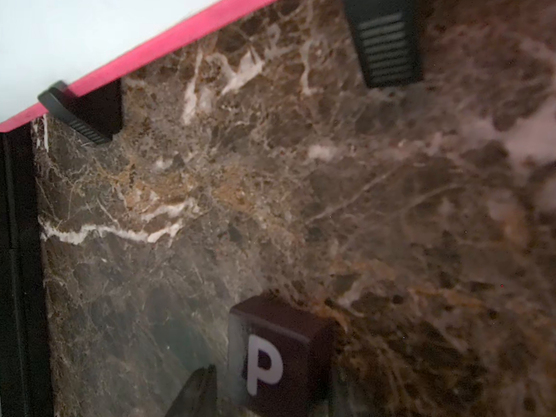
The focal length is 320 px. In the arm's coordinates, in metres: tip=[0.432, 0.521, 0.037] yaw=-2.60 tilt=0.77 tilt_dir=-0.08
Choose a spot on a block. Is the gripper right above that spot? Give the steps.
Block: pixel (280, 340)
Going straight down, the gripper lands at: (272, 378)
Error right in the image ≈ 0.003 m
Error up in the image ≈ 0.012 m
Image right, in the arm's axes = (cos(yaw), sin(yaw)) = (cos(-2.60), sin(-2.60)) = (-0.857, -0.516)
Image up, in the arm's axes = (-sin(yaw), cos(yaw)) = (0.516, -0.857)
Move = error right * image right + error up * image up = 0.003 * (-0.857, -0.516) + 0.012 * (0.516, -0.857) = (0.004, -0.012) m
New position = tip + move = (0.432, 0.521) + (0.004, -0.012) = (0.436, 0.509) m
Distance to move = sqrt(0.004^2 + (-0.012)^2) = 0.013 m
Lined up (within 0.02 m)? 0.013 < 0.02, so yes
